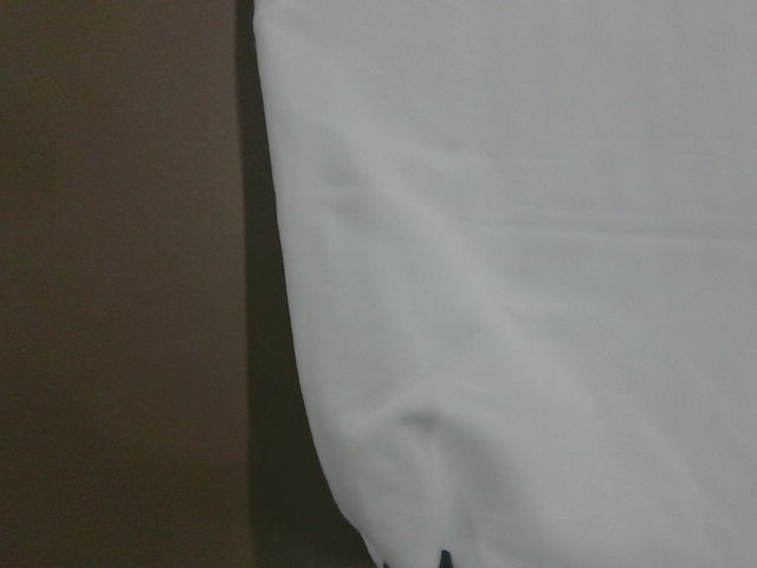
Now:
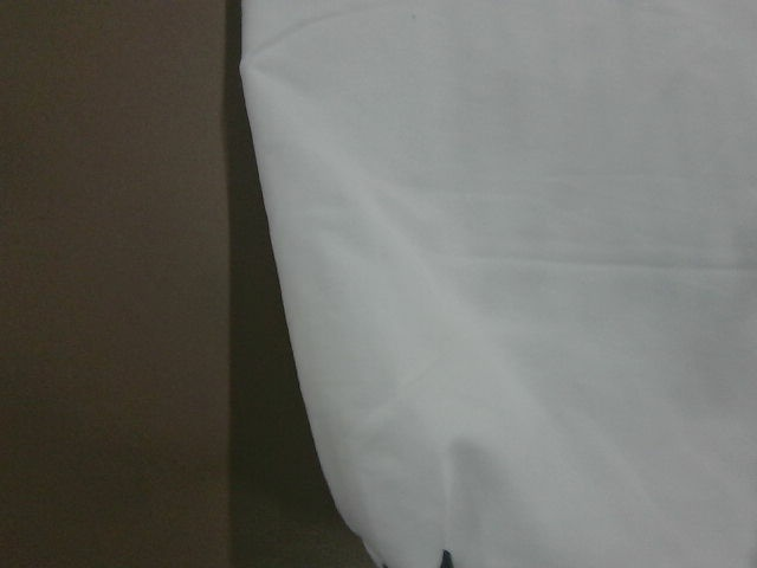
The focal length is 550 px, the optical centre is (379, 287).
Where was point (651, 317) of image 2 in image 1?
[702, 292]
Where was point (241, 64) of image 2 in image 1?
[255, 17]
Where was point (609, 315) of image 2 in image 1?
[658, 289]
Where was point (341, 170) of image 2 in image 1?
[364, 134]
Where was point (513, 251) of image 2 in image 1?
[553, 221]
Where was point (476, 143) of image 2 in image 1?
[510, 103]
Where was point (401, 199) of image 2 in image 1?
[430, 165]
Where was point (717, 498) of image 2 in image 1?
out of view
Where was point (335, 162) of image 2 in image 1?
[357, 125]
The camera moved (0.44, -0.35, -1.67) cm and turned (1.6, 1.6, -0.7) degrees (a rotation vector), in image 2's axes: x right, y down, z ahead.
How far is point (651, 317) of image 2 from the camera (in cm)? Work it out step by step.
Match in image 1: (702, 292)
Lens distortion: small
Corrected for the turn = (702, 292) rotated by (-1.6, -1.6, 0.7) degrees = (682, 311)
Shift in x = 682 − 651 = 31 px
Pixels from centre = 682 − 379 = 303 px
Depth = (focal length × move right − pixels from centre × move ahead) / shift = (550 × 0.44 − 303 × (-1.67)) / 31 = (242 − (-506.01)) / 31 = 748.01 / 31 = 24.1 cm
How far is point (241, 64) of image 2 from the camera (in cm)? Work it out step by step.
Match in image 1: (255, 17)
Lens distortion: small
Corrected for the turn = (255, 17) rotated by (-1.6, -1.6, 0.7) degrees = (244, 33)
Shift in y = 33 − 64 = -31 px
Pixels from centre = 33 − 287 = -254 px
Depth = (focal length × move down − pixels from centre × move ahead) / shift = (550 × (-0.35) − (-254) × (-1.67)) / (-31) = (-192.5 − 424.18) / (-31) = -616.68 / (-31) = 19.9 cm
